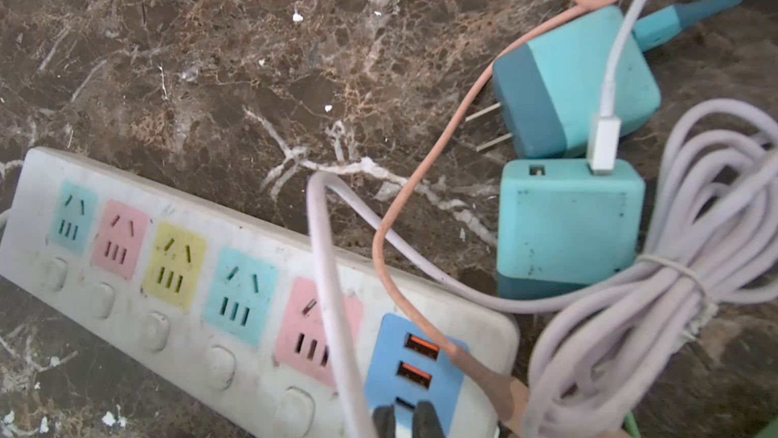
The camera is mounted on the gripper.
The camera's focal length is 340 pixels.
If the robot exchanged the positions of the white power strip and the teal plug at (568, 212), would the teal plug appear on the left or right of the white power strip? Left
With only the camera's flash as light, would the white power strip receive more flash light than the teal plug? No
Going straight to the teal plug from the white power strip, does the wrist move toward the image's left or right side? Right
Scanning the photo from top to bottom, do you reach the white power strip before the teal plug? No
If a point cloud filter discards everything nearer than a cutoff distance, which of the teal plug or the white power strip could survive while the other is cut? The white power strip
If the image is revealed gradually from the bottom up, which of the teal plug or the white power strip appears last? The teal plug
